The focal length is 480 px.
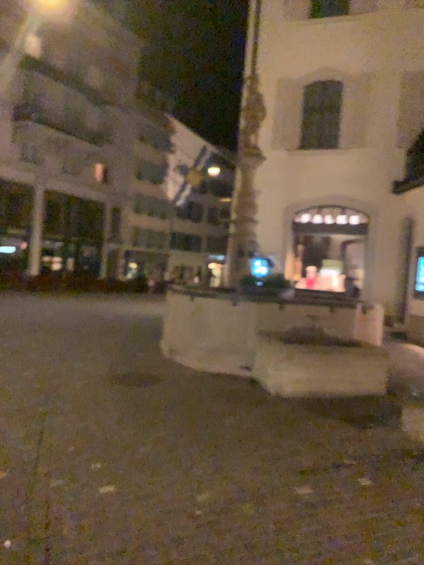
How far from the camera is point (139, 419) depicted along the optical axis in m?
4.58

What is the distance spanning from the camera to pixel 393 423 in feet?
15.6

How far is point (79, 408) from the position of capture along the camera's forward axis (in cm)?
472

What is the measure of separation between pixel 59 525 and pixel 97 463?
0.81 m

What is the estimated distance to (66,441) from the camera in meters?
3.99

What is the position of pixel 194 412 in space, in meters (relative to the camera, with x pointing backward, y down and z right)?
(-4.84, 1.38, -0.17)

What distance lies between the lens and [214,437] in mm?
4238

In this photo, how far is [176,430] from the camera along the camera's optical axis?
4.36 meters

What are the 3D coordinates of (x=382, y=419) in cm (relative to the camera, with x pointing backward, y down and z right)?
(-490, 147, 175)

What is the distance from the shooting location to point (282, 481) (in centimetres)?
344

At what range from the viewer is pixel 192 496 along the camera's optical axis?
10.4 ft

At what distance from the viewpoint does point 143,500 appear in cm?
309

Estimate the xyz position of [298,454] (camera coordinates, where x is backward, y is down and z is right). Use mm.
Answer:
(-3934, 1468, 716)

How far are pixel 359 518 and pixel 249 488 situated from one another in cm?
74
